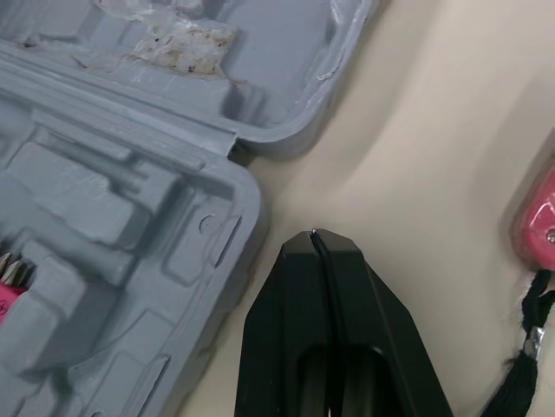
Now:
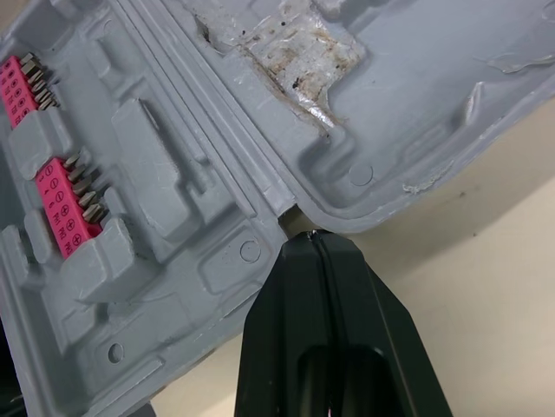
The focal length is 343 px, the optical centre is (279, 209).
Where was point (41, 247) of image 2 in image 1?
out of view
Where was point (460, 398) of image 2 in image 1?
out of view
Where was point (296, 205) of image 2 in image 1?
moved
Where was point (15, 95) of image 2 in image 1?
out of view
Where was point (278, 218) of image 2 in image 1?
moved
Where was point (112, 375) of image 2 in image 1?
out of view
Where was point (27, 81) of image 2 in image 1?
out of view
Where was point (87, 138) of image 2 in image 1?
out of view
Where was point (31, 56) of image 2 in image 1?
out of view
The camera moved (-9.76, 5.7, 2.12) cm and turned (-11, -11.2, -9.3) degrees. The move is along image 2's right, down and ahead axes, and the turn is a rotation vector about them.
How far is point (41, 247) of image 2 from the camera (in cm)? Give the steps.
In image 1: out of view, so can't triangulate
Depth by eye ≈ 14.6 cm
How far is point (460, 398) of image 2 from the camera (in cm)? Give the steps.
In image 1: out of view, so can't triangulate
Depth by eye ≈ 9.5 cm
